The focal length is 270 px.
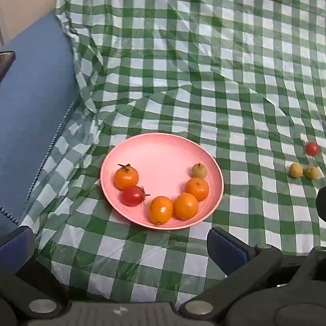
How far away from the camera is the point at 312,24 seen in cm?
62.4

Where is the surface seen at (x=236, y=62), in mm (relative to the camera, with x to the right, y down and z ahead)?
(203, -263, 655)

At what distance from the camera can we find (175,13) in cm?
62.6

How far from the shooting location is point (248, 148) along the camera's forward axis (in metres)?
0.525

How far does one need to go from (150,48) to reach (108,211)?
463 mm

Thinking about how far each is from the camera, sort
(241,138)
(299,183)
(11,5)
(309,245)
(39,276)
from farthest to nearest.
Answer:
1. (11,5)
2. (241,138)
3. (299,183)
4. (309,245)
5. (39,276)

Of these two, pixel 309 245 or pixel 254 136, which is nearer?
pixel 309 245

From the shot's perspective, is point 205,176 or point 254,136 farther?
point 254,136

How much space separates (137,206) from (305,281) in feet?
1.125

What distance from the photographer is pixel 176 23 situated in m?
0.635

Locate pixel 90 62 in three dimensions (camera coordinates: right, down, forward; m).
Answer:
(-0.158, -0.227, 0.549)

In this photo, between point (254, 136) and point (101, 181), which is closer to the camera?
point (101, 181)

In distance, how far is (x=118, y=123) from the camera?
0.532m

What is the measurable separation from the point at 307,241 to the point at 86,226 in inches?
13.92

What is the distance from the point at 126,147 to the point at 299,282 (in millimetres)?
412

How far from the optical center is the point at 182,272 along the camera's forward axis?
0.342m

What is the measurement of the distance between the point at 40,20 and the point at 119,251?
23.15 inches

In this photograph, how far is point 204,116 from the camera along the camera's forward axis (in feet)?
1.902

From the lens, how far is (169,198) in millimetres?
417

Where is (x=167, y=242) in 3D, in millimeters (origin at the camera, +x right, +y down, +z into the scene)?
(9, 114, 368)

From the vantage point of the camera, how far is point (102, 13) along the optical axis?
59.3 centimetres

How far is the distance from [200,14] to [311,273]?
0.701 m

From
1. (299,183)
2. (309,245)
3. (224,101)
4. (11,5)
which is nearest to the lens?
(309,245)
